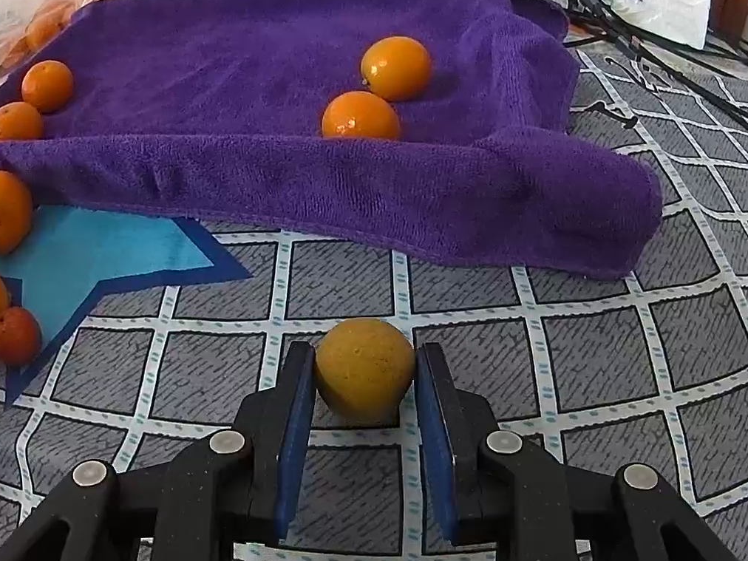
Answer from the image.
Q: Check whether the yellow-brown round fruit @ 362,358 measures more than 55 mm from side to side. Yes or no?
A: No
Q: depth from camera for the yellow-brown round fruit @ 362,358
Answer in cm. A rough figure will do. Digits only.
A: 11
